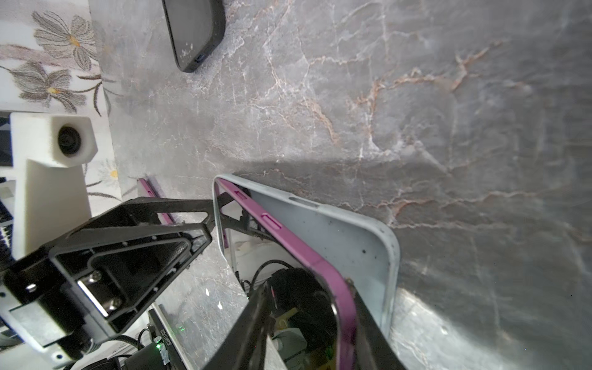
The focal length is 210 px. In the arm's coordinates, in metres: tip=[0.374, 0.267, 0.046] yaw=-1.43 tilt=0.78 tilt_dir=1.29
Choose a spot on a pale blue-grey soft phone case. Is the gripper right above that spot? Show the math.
Pale blue-grey soft phone case: at (352, 236)
Where the gripper would land: (337, 266)
Error right in the image ≈ 0.008 m
Error up in the image ≈ 0.019 m
Image right, in the arm's axes = (cos(yaw), sin(yaw)) = (cos(-1.43), sin(-1.43)) = (0.140, -0.990)
Image up, in the arm's axes = (-sin(yaw), cos(yaw)) = (0.990, 0.140)
Move = error right × image right + error up × image up = 0.008 × (0.140, -0.990) + 0.019 × (0.990, 0.140) = (0.020, -0.005) m
Goal = tip + move = (0.374, 0.267) + (0.020, -0.005) = (0.394, 0.262) m
Distance to move = √(0.020² + (-0.005)²) = 0.021 m
Lined up (within 0.02 m)? 0.021 ≥ 0.02, so no
